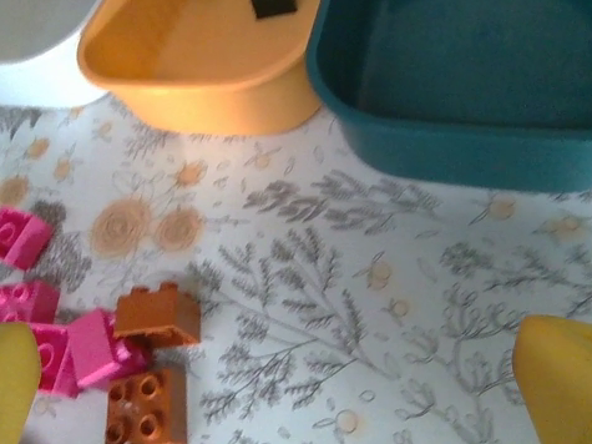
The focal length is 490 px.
Reading the photo left to right like a line of English text, do you come to the shallow orange plastic tray seen at <173, 41> after or before the photo's centre?

before

Suppose the arm on whichever side of the frame is closer handles the brown-orange lego seen at <146, 418>. Is that the left-side arm?

yes

In a 180-degree rotated copy of this photo, is the gripper to the left of the brown-orange lego seen at <146, 418>?

yes

Swinging the camera right or left: which one points it more at the shallow orange plastic tray seen at <173, 41>?

left

